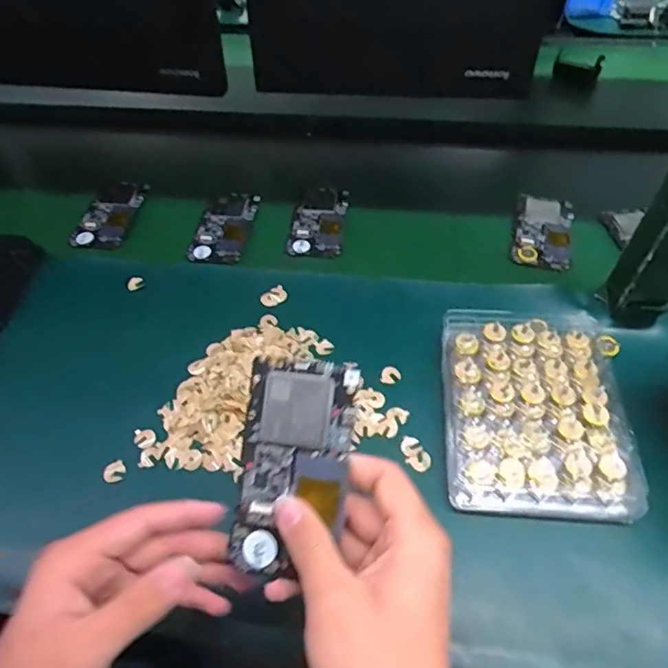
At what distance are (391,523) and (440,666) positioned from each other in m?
0.07

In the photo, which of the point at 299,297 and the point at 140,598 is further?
the point at 299,297

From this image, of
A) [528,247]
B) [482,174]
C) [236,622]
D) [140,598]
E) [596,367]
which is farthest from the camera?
[482,174]

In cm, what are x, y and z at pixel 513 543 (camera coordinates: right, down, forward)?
(13.8, 16.1, 40.6)

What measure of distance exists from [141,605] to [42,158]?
74.5 centimetres

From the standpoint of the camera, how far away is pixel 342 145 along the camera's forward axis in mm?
762

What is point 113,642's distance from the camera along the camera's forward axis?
260mm

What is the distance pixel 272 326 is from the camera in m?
0.54

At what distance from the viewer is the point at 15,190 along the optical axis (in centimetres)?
68.5

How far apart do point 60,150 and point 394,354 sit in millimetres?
631

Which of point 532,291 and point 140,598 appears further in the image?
point 532,291

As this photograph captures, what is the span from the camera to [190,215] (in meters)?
0.64

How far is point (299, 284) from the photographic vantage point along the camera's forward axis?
22.28 inches

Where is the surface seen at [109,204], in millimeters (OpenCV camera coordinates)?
(-278, -161, 653)

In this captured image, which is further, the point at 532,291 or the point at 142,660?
the point at 142,660

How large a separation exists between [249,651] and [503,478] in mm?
458

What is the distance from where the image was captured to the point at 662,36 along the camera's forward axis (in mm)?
954

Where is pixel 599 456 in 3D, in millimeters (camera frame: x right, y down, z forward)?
(208, 96, 412)

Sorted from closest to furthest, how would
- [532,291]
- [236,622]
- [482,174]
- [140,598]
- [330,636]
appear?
[330,636]
[140,598]
[532,291]
[236,622]
[482,174]

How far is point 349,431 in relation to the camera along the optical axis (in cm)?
30.6

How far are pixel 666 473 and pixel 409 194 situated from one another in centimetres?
51.8

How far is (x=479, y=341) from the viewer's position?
1.593ft

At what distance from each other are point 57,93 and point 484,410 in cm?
72.8
